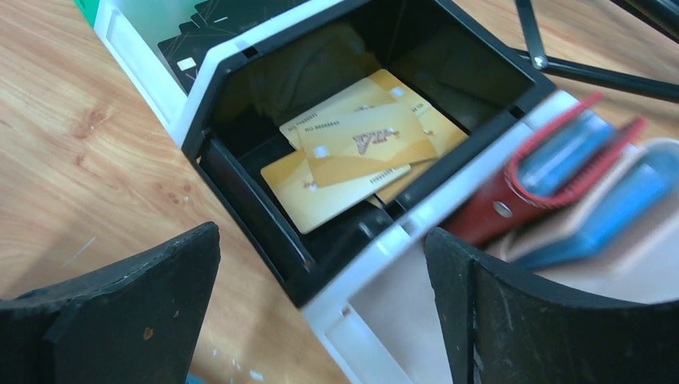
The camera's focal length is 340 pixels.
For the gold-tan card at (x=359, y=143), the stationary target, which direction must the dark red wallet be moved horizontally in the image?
Left.
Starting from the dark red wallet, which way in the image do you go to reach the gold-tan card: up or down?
Up.
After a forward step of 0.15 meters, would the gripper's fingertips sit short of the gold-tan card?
No.
